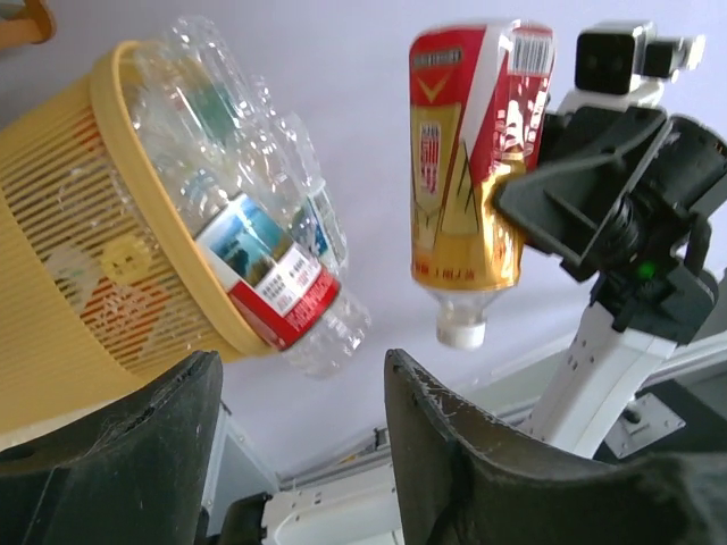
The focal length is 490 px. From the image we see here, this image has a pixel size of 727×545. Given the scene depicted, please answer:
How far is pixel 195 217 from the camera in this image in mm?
290

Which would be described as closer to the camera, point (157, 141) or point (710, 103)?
point (157, 141)

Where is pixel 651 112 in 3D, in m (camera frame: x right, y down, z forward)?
(0.164, -0.091, 0.292)

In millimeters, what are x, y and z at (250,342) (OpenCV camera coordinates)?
(-76, 47, 322)

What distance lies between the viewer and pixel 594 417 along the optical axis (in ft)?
1.47

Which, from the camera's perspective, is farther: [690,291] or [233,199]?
[690,291]

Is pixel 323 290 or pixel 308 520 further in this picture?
pixel 308 520

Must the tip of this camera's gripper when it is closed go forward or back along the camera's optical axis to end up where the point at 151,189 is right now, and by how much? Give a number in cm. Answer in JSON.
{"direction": "forward", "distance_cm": 12.6}

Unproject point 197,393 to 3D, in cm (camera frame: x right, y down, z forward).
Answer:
(-4.0, 2.9, 11.3)

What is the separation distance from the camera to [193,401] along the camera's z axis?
11.0 cm

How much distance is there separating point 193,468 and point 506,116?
0.21 meters

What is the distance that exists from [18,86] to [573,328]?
0.94 meters

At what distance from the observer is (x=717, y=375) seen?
314.3cm

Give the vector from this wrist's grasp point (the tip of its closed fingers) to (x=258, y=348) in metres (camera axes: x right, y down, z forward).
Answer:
(-0.053, 0.026, 0.181)

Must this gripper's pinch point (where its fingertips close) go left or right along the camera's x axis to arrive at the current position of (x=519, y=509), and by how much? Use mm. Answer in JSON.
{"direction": "right", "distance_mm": 35}

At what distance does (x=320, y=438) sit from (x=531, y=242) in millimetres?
740

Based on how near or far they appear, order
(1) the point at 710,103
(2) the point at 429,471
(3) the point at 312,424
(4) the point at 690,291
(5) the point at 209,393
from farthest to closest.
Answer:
(3) the point at 312,424 > (1) the point at 710,103 > (4) the point at 690,291 > (5) the point at 209,393 > (2) the point at 429,471

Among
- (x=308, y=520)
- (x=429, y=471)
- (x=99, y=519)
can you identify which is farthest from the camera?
(x=308, y=520)

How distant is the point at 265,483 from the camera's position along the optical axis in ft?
2.83

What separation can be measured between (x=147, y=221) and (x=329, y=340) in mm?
136

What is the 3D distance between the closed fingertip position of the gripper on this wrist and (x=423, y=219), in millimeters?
151

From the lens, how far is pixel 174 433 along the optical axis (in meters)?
0.10

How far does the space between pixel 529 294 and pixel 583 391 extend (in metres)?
0.44

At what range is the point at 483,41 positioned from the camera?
9.31 inches

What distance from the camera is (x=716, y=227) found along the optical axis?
0.87 m

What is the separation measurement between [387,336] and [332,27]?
48.8 centimetres

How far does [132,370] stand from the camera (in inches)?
14.06
